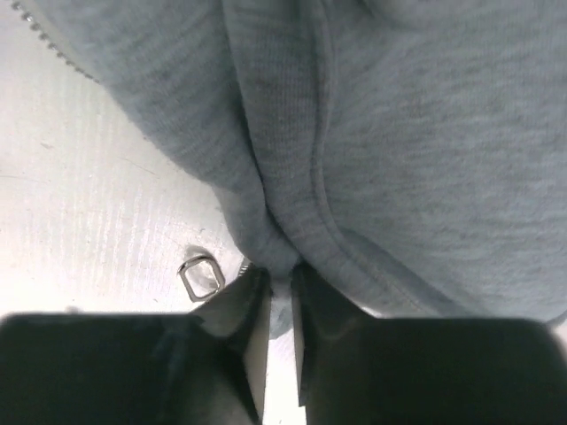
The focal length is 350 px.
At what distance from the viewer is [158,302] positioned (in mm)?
172

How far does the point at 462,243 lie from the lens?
0.13m

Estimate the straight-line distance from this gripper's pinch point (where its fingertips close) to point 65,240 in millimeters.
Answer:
98

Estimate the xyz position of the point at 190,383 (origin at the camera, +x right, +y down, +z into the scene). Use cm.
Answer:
(-1.1, 1.9, 3.8)

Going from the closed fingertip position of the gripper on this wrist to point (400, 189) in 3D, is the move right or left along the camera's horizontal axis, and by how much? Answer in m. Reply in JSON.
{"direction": "right", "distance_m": 0.043}

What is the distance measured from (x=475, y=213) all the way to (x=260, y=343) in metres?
0.09

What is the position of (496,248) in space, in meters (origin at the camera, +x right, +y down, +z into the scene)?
(0.083, 0.013, 0.134)

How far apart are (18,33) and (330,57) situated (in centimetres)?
10.0

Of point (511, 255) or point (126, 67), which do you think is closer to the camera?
point (126, 67)

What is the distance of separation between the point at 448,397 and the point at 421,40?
102 mm

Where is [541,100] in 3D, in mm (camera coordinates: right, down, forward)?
(83, -37, 110)

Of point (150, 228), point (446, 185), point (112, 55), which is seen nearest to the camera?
point (112, 55)

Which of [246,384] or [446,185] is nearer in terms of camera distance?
[246,384]

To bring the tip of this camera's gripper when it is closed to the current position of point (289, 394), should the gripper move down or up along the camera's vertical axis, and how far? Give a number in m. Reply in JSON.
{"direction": "down", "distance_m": 0.092}

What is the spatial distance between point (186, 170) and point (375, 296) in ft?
0.29

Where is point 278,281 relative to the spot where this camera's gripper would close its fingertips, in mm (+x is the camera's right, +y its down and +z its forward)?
(-1, 8, -15)

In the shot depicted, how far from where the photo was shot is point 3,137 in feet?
0.42

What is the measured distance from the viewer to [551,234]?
0.13m

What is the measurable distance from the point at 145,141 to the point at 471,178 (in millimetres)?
119

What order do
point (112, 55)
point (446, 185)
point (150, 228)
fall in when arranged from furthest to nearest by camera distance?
point (150, 228) → point (446, 185) → point (112, 55)

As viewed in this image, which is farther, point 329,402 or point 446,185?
point 446,185

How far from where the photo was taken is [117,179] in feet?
0.45

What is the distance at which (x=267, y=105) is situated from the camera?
0.349 feet

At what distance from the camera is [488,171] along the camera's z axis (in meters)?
0.12

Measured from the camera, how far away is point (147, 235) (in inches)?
5.91

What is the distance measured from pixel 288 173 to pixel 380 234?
1.78 inches

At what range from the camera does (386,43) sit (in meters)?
0.10
